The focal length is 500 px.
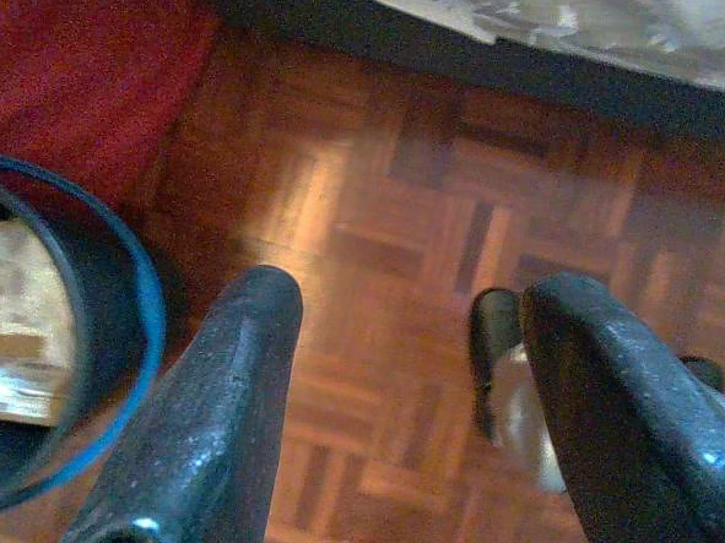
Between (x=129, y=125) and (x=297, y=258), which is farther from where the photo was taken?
(x=297, y=258)

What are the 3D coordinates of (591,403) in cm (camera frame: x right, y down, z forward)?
(3.4, 2.0, 7.3)

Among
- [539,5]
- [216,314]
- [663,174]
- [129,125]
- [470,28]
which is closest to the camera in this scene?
[216,314]

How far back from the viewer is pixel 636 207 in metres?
0.647

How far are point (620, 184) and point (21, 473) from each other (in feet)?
2.397

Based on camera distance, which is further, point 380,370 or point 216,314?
point 380,370

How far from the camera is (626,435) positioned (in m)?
0.064

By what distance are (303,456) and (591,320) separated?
67.5 cm

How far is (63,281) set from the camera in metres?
0.415

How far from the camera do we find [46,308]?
45.4cm

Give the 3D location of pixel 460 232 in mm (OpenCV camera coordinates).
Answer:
(131, -52, 662)

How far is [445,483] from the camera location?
0.672m

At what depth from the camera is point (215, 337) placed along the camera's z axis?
71mm

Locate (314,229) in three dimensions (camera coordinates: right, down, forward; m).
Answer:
(-0.066, -0.057, 0.678)

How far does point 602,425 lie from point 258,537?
53 millimetres

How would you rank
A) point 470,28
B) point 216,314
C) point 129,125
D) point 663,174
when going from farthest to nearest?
point 663,174 > point 129,125 > point 470,28 > point 216,314

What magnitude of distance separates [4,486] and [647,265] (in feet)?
2.444

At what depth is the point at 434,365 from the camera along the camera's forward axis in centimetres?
66.8

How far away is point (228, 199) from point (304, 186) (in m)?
0.107

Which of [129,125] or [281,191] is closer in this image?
[129,125]

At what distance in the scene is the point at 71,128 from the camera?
1.634 feet

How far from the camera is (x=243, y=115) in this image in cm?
68.1

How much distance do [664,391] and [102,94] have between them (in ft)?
1.894
